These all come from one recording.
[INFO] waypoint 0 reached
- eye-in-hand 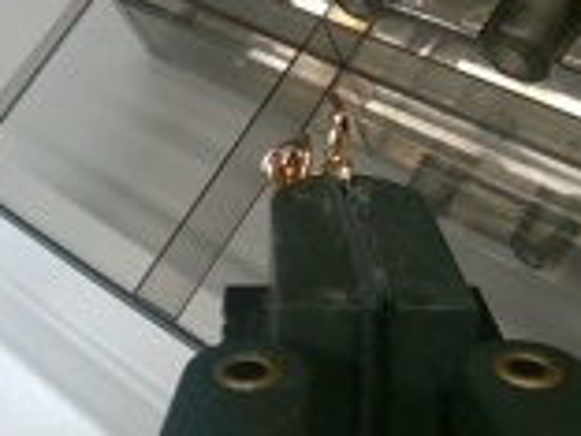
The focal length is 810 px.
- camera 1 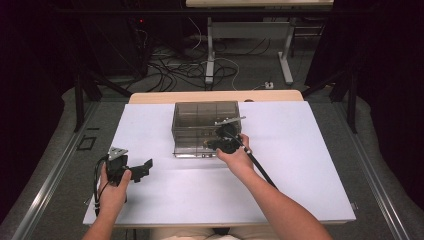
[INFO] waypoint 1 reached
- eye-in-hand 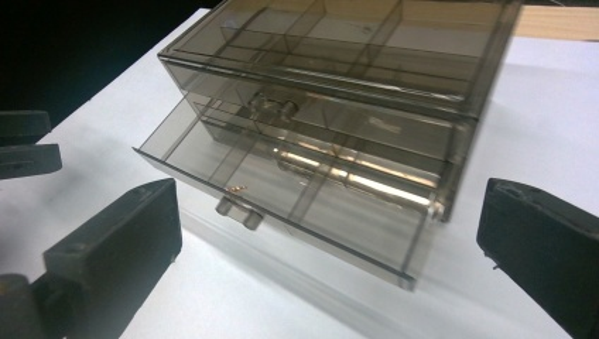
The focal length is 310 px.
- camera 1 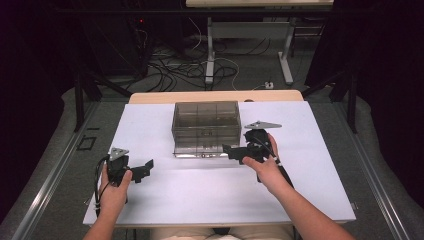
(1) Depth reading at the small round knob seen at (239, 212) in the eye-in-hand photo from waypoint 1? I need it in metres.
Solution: 0.204
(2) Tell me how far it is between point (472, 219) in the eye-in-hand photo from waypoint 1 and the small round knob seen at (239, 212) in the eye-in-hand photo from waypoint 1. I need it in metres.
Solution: 0.160
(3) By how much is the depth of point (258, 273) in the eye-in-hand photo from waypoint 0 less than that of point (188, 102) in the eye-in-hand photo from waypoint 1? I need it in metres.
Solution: 0.070
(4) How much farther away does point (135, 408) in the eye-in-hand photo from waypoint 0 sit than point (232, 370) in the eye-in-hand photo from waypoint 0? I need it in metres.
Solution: 0.121
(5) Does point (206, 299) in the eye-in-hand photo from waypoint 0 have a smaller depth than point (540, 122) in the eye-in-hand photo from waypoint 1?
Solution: Yes
